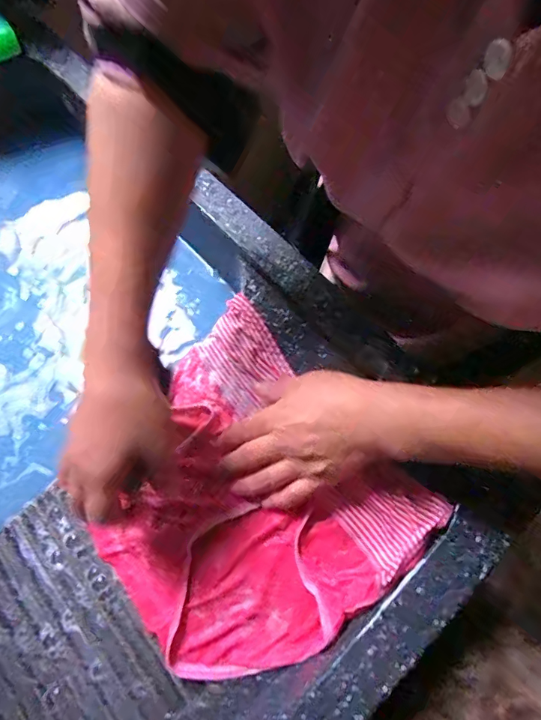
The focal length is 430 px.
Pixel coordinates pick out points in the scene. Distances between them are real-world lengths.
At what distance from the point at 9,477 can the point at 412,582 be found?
0.383 meters

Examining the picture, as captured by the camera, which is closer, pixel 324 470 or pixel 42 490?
pixel 324 470

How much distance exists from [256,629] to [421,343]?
10.62 inches

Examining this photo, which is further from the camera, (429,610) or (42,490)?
(42,490)

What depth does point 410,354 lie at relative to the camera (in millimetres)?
362

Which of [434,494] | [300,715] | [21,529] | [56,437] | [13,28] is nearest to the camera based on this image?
[300,715]

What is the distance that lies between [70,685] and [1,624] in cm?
8.1

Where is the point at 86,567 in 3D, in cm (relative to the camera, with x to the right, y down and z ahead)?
(-16.2, 18.3, 37.9)

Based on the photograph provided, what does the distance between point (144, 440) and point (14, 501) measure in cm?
23.4

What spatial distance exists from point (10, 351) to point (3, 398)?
56mm

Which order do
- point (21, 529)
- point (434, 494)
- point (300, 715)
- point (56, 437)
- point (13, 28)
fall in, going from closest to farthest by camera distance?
point (300, 715) → point (434, 494) → point (21, 529) → point (56, 437) → point (13, 28)

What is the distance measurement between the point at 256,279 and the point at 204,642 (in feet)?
1.043

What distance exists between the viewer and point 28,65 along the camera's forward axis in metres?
0.539

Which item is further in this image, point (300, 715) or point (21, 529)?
point (21, 529)

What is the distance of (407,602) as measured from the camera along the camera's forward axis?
308 mm

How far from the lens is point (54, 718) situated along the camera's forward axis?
0.358 meters

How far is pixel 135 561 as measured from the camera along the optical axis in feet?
1.217

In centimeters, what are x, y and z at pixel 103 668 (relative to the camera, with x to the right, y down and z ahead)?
(-14.0, 25.7, 36.0)

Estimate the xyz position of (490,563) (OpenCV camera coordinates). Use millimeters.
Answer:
(163, 151, 316)

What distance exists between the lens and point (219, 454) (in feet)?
1.214

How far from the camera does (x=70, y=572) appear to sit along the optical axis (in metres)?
0.379

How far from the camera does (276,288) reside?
40.7 centimetres

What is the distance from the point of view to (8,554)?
387mm
